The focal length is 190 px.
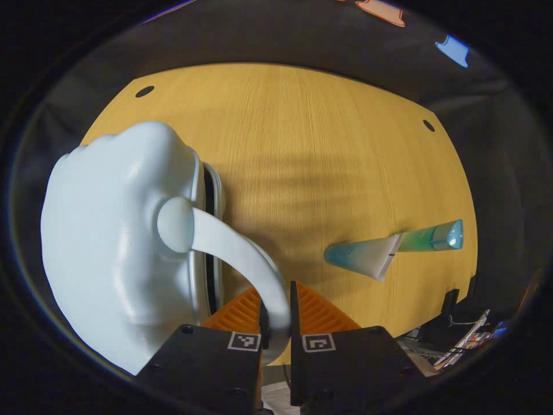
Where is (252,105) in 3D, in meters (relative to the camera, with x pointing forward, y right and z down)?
(0.325, -0.052, -0.238)

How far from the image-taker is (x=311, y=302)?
10.2 cm

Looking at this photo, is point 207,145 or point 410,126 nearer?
point 207,145

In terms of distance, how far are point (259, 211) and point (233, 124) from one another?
7.66 inches

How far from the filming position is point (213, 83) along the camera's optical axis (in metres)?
0.334

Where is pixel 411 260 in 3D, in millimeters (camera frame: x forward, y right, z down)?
(283, 268, 119)

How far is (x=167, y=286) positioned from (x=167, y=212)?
0.058 m

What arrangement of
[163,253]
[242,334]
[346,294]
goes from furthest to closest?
[346,294]
[163,253]
[242,334]

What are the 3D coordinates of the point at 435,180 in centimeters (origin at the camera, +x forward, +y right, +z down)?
(35.2, 42.4, -8.5)

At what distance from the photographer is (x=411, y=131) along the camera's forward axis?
38.3 cm

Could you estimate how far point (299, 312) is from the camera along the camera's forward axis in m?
0.090

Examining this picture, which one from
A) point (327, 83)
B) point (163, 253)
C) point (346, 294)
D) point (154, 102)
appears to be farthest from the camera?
point (327, 83)

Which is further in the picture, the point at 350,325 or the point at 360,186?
the point at 360,186

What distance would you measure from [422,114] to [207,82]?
71.0 centimetres

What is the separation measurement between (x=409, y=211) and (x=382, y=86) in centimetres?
48.5

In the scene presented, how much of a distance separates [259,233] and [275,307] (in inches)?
6.63

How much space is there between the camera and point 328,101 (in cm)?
35.7

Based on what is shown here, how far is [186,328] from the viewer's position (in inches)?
2.38

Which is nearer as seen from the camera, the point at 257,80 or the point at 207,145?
the point at 207,145

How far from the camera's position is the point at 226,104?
0.319m

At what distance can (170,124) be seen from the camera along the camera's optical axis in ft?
0.962

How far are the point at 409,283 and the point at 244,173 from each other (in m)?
0.392

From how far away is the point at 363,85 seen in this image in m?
0.403
